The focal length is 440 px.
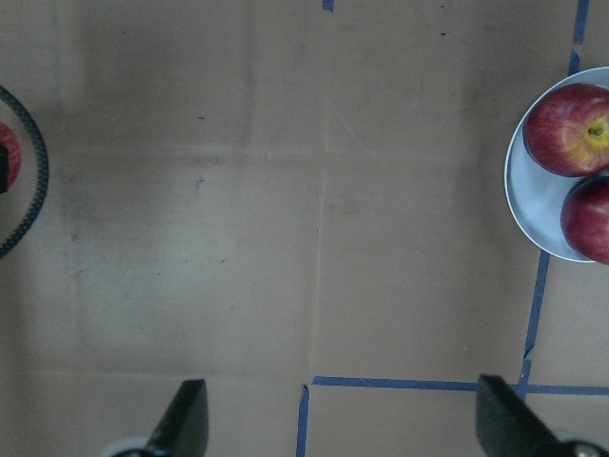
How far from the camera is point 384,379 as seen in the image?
0.475 m

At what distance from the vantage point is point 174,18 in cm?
40.2

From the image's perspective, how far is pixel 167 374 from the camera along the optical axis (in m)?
0.468

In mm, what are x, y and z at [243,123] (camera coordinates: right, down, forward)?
(-60, -102, 420)

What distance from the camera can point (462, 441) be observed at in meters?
0.491

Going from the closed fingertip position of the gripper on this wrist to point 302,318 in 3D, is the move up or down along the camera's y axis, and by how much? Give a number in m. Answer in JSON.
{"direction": "down", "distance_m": 0.034}

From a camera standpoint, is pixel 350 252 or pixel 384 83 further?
pixel 350 252

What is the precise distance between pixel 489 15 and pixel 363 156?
171mm

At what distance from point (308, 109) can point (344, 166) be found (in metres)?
0.064

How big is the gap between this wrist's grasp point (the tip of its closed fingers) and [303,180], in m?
0.292

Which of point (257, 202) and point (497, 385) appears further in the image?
point (257, 202)

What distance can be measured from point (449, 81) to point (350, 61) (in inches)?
3.76

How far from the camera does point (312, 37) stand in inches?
16.02

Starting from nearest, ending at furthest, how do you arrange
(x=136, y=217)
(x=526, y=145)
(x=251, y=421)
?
1. (x=526, y=145)
2. (x=136, y=217)
3. (x=251, y=421)

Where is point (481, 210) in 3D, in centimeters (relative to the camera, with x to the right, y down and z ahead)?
(17.6, -1.9, 44.0)

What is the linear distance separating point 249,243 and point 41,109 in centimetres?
23.2

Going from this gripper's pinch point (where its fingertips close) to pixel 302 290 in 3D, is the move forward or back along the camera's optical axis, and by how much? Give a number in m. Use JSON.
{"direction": "forward", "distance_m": 0.293}

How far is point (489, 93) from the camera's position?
41.9cm

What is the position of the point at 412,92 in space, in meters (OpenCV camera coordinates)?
(0.101, -0.130, 0.418)

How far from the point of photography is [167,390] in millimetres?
472

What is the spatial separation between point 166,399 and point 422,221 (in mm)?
328

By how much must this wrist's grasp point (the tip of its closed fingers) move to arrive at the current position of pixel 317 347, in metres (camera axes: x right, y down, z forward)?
(0.000, 0.066, 0.306)

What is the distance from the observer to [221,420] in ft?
1.576

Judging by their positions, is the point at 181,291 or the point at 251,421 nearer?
the point at 181,291

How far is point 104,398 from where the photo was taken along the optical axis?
47.1 centimetres

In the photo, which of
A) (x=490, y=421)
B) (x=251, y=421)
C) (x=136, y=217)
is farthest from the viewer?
(x=251, y=421)

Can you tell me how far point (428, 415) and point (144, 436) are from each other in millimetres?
311
